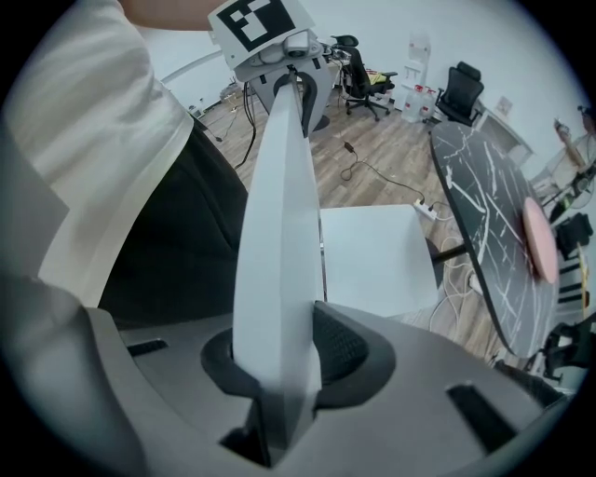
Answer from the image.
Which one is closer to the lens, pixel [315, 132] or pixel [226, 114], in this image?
pixel [315, 132]
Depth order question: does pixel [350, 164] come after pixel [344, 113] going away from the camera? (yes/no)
no
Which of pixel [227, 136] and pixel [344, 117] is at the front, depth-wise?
pixel [344, 117]
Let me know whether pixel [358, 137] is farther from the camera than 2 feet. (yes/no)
yes
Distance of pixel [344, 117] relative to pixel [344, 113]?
0.5 feet
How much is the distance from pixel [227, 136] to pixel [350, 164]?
6.1 feet
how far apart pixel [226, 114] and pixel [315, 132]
7.7 feet
